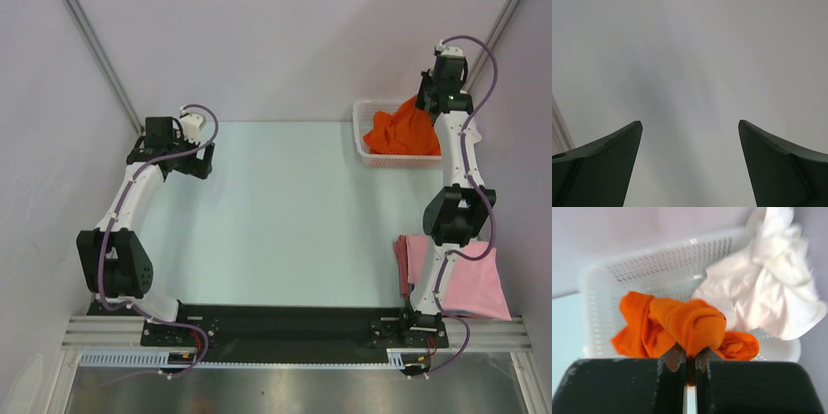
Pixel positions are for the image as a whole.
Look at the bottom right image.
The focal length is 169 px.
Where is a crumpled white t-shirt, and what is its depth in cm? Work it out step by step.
Pixel: (767, 293)
Endpoints: (739, 251), (820, 320)
Apparent size = sqrt((820 - 739)^2 + (320 - 251)^2) = 106 px
True size ≈ 16.6 cm
Distance = focal length * true size / apparent size = 169 * 16.6 / 106 = 26.5 cm
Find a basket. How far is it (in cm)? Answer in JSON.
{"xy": [660, 263], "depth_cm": 33.0}
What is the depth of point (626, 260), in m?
0.296
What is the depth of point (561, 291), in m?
0.385
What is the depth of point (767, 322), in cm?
27.1
